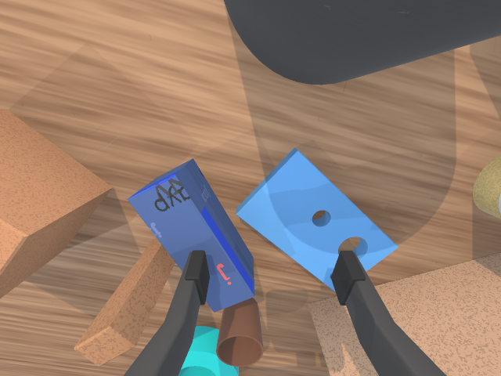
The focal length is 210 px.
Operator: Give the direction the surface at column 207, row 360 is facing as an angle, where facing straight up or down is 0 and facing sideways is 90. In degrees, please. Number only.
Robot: 0
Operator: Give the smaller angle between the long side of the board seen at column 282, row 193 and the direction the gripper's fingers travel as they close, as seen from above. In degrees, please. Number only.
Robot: 42
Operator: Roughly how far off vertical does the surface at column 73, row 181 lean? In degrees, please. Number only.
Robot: 0
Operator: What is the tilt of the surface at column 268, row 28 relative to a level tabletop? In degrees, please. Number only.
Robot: 90
